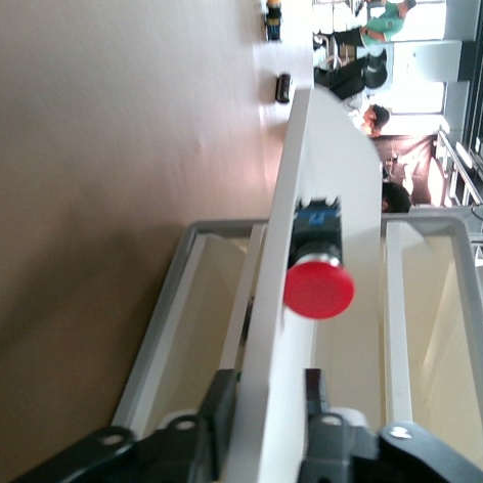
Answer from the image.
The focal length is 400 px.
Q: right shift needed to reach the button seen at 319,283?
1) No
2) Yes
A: 2) Yes
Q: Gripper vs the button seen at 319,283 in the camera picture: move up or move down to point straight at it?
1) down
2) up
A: 2) up
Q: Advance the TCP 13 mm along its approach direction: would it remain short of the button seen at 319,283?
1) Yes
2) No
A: 1) Yes
